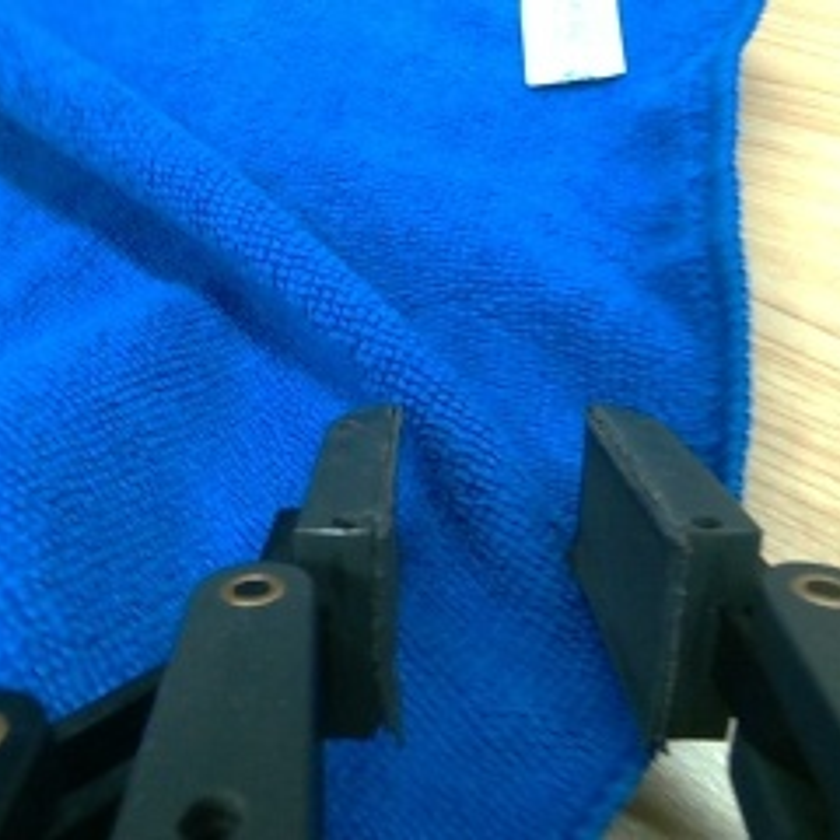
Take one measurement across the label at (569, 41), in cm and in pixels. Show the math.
Actual span ≈ 2.1 cm
Edge pixels: (522, 45), (620, 38)
Span in pixels = √((620 − 522)² + (45 − 38)²) = 98 px
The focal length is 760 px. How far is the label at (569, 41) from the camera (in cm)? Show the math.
Distance = focal length × actual span / span in pixels = 760 × 2.1 / 98 = 16.3 cm
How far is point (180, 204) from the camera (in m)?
0.116
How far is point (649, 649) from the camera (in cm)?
7.6
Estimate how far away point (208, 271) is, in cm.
12.3
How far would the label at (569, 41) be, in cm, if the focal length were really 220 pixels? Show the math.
Distance = focal length × actual span / span in pixels = 220 × 2.1 / 98 = 4.7 cm
